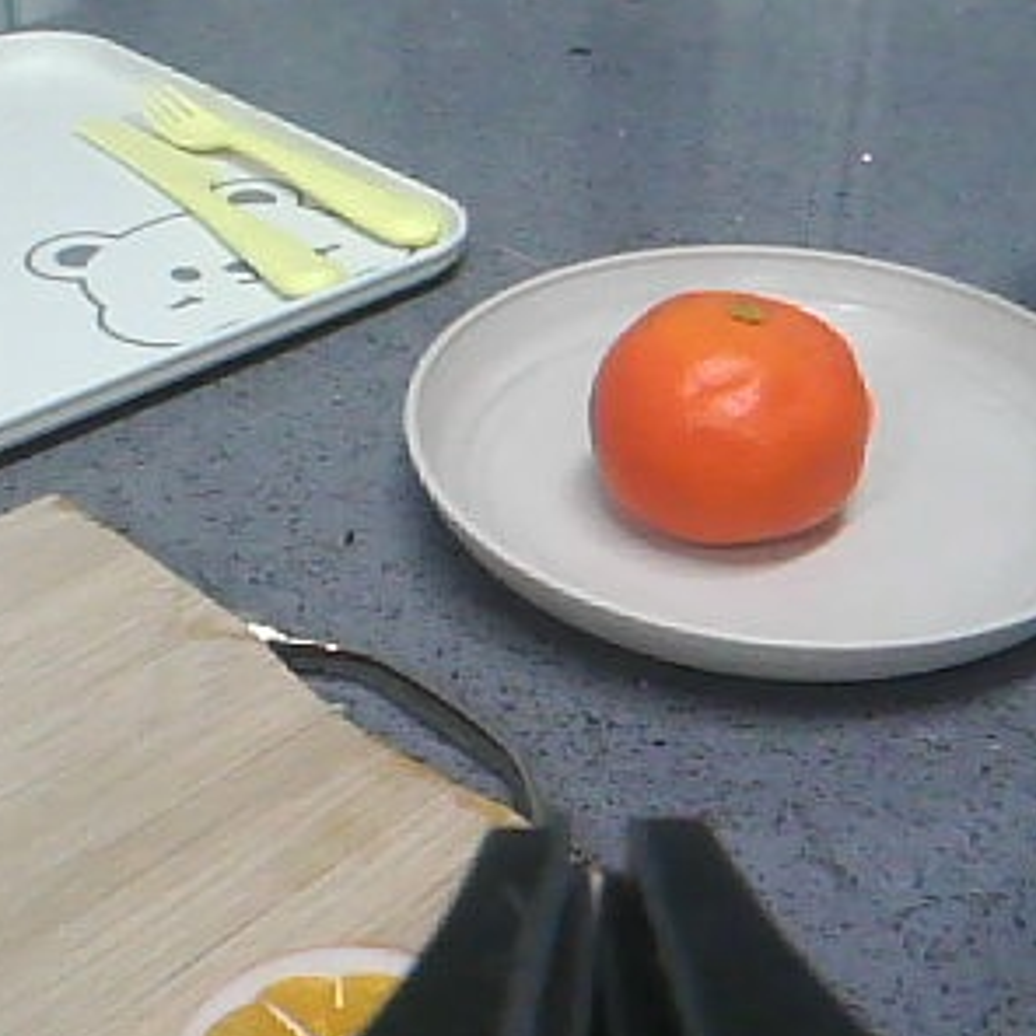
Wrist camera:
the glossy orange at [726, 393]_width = 71 mm
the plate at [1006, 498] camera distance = 469 mm
